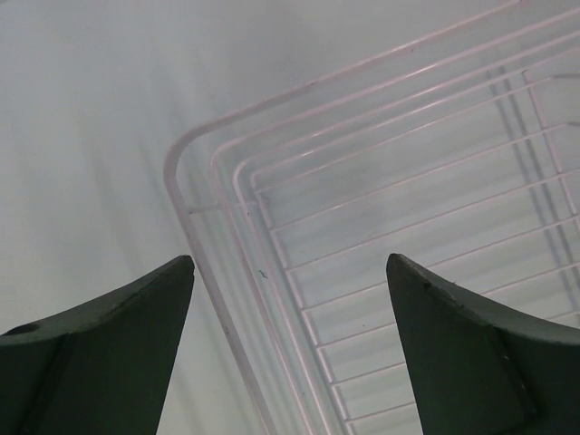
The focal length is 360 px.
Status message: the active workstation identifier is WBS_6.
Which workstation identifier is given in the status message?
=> The active workstation identifier is WBS_6.
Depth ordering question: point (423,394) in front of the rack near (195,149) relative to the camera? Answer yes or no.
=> Yes.
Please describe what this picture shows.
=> A pale wire rack with rounded corners rests on a plain light grey surface, with two dark gripper fingers visible at the bottom of the view.
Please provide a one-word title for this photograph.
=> Rack
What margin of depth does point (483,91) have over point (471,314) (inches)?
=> Relative to the camera, point (483,91) is deeper than point (471,314) by 7 inches.
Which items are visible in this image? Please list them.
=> Wire rack, two dark gripper fingers, grey surface
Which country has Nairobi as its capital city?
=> Kenya
